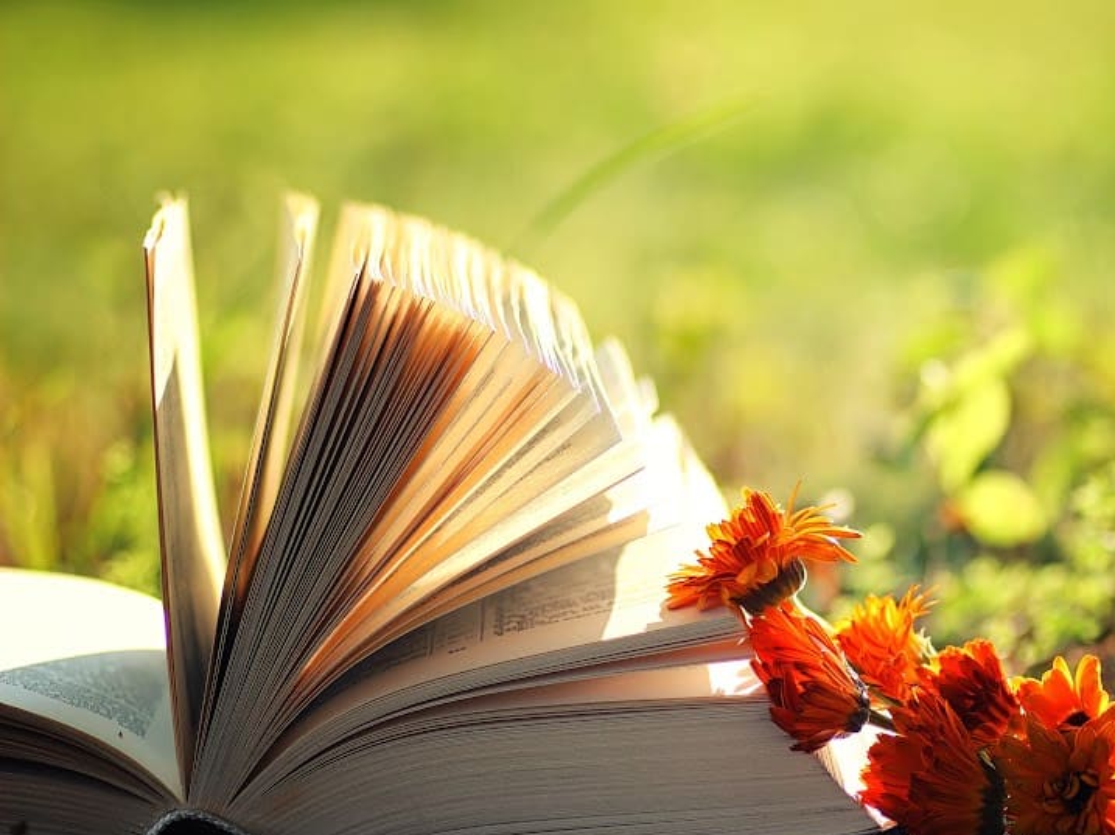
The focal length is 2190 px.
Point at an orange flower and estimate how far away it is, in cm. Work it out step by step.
Location: (758, 555)
Opposite edges: (671, 594), (849, 529)
Apparent size = √((849 − 671)² + (594 − 529)²) = 189 px
Real size ≈ 4.2 cm
Depth = focal length × real size / apparent size = 2190 × 4.2 / 189 = 48.7 cm
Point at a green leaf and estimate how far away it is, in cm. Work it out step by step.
Location: (968, 433)
Opposite edges: (938, 479), (1000, 380)
Apparent size = √((1000 − 938)² + (479 − 380)²) = 117 px
Real size ≈ 3.9 cm
Depth = focal length × real size / apparent size = 2190 × 3.9 / 117 = 73.0 cm
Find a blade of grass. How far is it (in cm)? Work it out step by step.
Location: (625, 162)
Opposite edges: (510, 246), (750, 97)
Apparent size = √((750 − 510)² + (246 − 97)²) = 282 px
Real size ≈ 8.8 cm
Depth = focal length × real size / apparent size = 2190 × 8.8 / 282 = 68.3 cm
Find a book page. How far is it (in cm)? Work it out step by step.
Location: (181, 471)
Opposite edges: (167, 201), (185, 775)
Apparent size = √((185 − 167)² + (775 − 201)²) = 574 px
Real size ≈ 13.2 cm
Depth = focal length × real size / apparent size = 2190 × 13.2 / 574 = 50.4 cm
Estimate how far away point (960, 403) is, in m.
0.723
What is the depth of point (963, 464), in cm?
72.4
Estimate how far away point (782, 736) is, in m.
0.480
